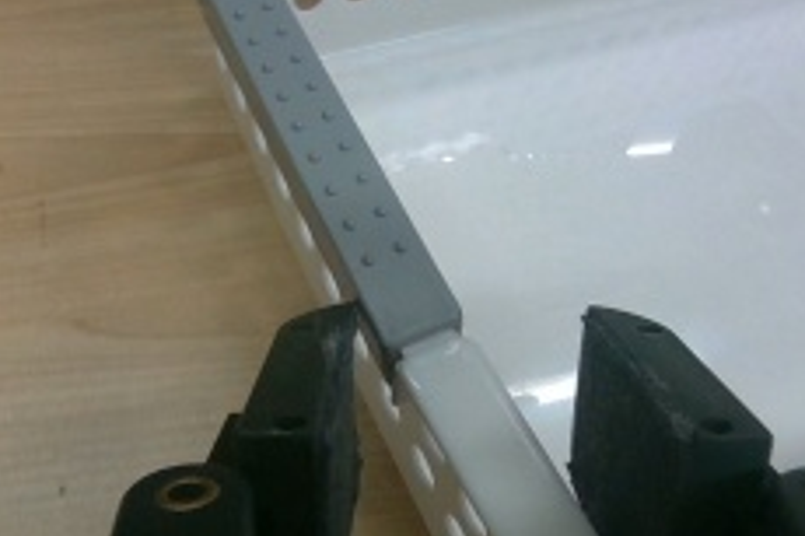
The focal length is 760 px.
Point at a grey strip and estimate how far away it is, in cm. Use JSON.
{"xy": [313, 120], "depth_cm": 13.5}
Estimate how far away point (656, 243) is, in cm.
20.9
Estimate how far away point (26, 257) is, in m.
0.184
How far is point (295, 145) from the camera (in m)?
0.131
